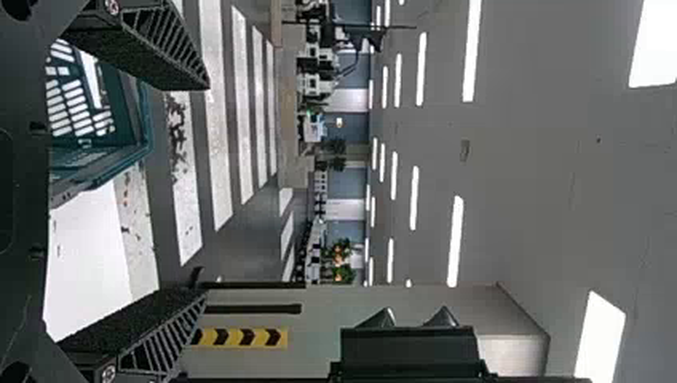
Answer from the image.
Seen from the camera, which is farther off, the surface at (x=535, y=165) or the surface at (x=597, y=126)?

surface at (x=535, y=165)

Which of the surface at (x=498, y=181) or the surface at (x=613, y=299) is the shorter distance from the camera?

surface at (x=613, y=299)

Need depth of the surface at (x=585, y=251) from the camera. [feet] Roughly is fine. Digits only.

7

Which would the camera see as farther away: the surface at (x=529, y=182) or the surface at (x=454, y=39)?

surface at (x=454, y=39)

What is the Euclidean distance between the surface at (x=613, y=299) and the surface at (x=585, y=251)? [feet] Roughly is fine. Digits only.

1

